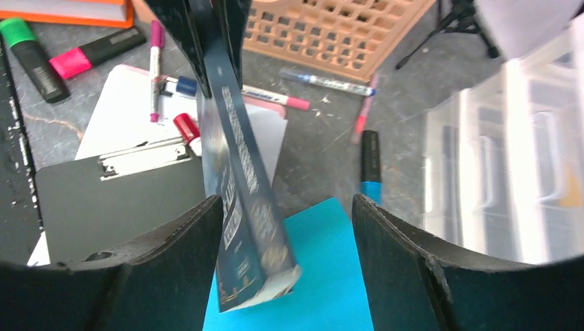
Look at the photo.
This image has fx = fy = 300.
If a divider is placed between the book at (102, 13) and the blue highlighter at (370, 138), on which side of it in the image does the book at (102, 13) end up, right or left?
left
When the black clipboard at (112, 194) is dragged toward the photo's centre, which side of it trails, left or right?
left
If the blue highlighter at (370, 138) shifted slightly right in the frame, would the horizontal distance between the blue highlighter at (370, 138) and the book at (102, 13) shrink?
no
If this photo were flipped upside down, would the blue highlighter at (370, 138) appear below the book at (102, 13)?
no
